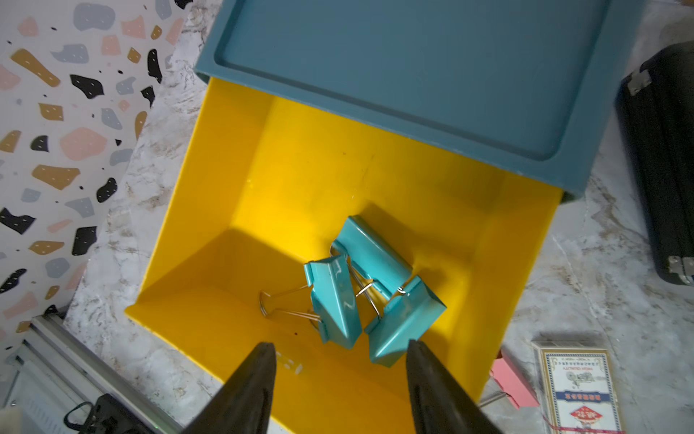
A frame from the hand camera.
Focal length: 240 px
- From the camera, how far is the yellow drawer at pixel 210,210?
- 174 millimeters
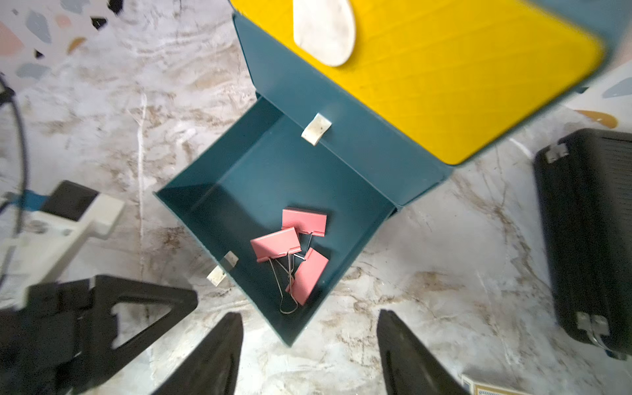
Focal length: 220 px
- From the camera, how far is the bottom drawer at pixel 260,171?
- 287 millimeters
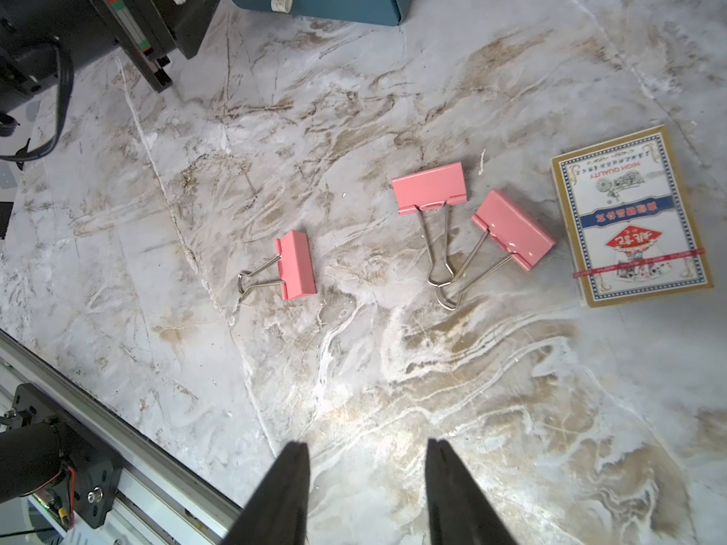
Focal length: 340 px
- From the camera, how far is the single clip at pixel 297,265?
- 273 millimeters
